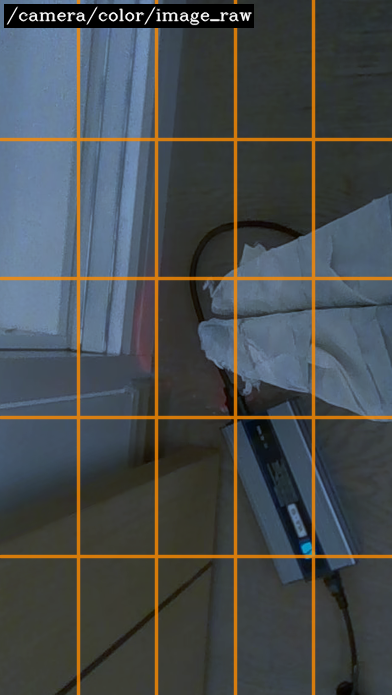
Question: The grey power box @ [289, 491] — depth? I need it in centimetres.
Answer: 68.9 centimetres

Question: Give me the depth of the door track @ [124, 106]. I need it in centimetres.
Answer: 78.4 centimetres

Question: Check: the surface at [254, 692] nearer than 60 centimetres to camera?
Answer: no

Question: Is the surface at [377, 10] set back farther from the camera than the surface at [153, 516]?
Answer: yes

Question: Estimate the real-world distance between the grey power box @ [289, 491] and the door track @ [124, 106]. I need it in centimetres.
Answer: 56.7 centimetres

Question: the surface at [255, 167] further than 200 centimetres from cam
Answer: no

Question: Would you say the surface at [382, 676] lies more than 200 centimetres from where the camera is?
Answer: no

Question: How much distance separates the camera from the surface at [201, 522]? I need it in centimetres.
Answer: 72.7 centimetres

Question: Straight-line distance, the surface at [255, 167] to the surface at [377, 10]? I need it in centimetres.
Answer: 24.6 centimetres

